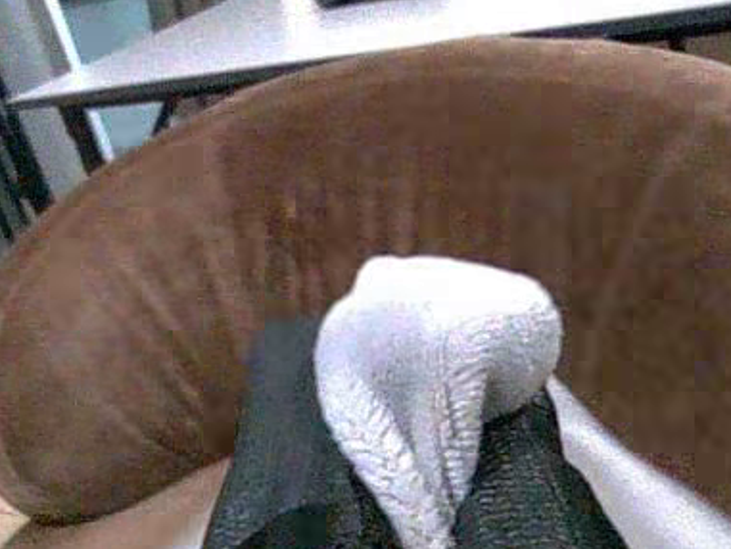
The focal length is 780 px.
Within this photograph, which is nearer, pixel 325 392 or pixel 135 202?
pixel 325 392

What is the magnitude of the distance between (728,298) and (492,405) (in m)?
0.468

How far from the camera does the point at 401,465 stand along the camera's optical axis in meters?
0.063

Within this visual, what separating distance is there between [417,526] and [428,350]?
0.014 metres

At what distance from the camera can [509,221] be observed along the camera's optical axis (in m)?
0.641

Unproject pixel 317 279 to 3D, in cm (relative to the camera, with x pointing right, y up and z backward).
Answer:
(-4.7, -0.5, -74.9)

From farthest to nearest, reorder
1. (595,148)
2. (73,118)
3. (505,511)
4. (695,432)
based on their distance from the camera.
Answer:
(73,118)
(595,148)
(695,432)
(505,511)

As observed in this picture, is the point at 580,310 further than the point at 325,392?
Yes

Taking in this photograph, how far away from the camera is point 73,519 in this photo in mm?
770

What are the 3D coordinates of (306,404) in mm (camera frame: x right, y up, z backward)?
(-5, -12, -70)

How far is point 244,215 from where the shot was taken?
2.539 ft

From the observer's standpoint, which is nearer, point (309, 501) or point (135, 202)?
point (309, 501)

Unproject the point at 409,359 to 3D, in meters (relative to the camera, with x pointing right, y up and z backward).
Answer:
(0.004, -0.007, -0.065)

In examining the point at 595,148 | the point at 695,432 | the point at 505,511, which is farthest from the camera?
the point at 595,148

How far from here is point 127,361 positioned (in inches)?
30.10

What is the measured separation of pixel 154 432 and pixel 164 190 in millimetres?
246

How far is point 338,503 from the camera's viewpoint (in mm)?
61

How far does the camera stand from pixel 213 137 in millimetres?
801

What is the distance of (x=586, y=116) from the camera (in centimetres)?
61.3

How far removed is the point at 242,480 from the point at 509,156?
0.605m

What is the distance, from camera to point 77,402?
0.746 m

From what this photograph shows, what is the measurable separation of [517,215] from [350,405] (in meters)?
0.587

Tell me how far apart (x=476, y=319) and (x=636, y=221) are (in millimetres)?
533
